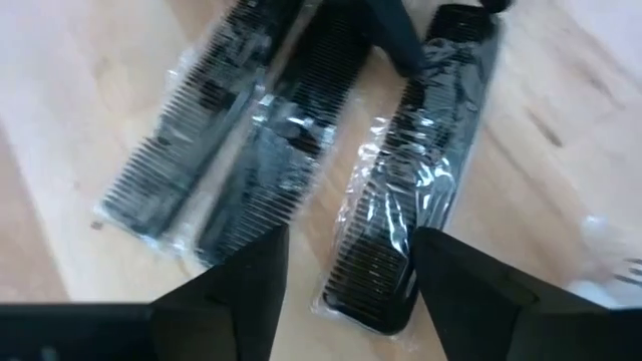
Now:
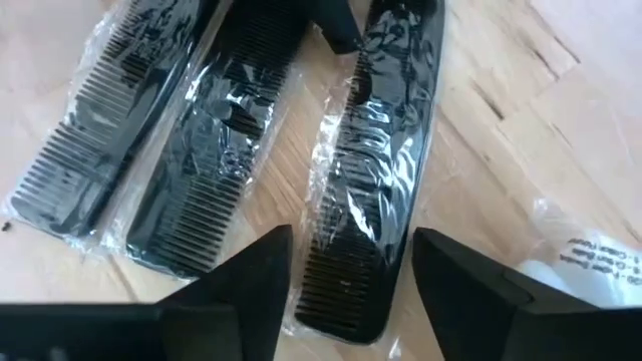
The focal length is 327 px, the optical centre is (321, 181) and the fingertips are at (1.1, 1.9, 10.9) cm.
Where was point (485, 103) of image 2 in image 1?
[539, 131]
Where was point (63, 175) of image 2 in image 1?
[145, 183]
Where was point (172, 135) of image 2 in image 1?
[240, 151]
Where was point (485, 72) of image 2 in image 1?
[540, 102]
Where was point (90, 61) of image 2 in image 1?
[175, 85]
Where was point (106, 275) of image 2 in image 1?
[175, 274]
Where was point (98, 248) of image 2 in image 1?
[170, 249]
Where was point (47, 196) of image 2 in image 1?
[132, 200]
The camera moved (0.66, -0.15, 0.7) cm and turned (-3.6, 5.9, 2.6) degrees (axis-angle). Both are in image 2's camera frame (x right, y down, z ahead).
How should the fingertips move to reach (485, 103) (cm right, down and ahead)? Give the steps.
Same point in image 1: (539, 131)
Lens distortion: small
Without the rotation = (539, 131) rotated by (3.6, -5.9, -2.6) degrees = (493, 105)
Disparity in x = 493 − 485 = 8 px, too small to triangulate
Estimated depth ≈ 10.1 cm
Right of the camera = (x − centre x) × depth ÷ focal length = (485 − 321) × 10.1 ÷ 327 = 5.1 cm
Down from the camera = (y − centre y) × depth ÷ focal length = (103 − 181) × 10.1 ÷ 327 = -2.4 cm
From the fingertips = (right, down, depth) − fingertips = (5.1, -2.4, 10.1) − (1.1, 1.9, 10.9) = (4.0, -4.3, -0.8) cm
If I closed now, would that point be between the fingertips? no
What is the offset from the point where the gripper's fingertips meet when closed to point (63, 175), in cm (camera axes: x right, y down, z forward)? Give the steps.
Same point in image 1: (145, 183)
Lens distortion: small
Without the rotation = (145, 183) rotated by (3.6, -5.9, -2.6) degrees = (98, 171)
Disparity in x = 98 − 63 = 35 px
Pixels from centre = 98 − 321 = -223 px
Depth = (focal length × move right − pixels from centre × move ahead) ÷ disparity = (327 × 0.66 − (-223) × 0.7) ÷ 35 = (215.82 − (-156.1)) ÷ 35 = 371.92 ÷ 35 = 10.6 cm
Right of the camera = (x − centre x) × depth ÷ focal length = (63 − 321) × 10.6 ÷ 327 = -8.4 cm
Down from the camera = (y − centre y) × depth ÷ focal length = (175 − 181) × 10.6 ÷ 327 = -0.2 cm
From the fingertips = (right, down, depth) − fingertips = (-8.4, -0.2, 10.6) − (1.1, 1.9, 10.9) = (-9.5, -2.1, -0.3) cm
If I closed now, would that point be between the fingertips? no
